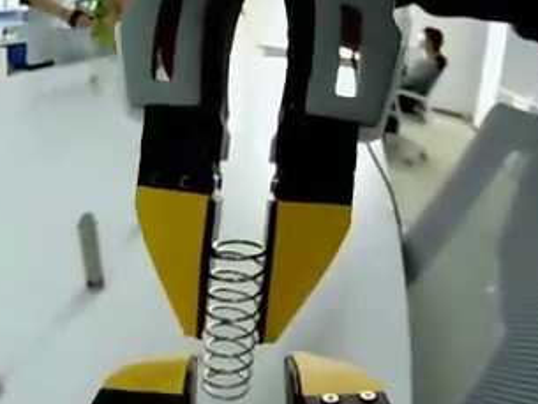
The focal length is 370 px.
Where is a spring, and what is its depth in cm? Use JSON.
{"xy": [233, 314], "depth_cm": 10.5}
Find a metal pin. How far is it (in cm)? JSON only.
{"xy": [92, 253], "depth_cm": 23.9}
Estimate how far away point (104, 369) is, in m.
0.19
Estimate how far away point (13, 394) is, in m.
0.15
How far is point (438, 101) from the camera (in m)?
4.52
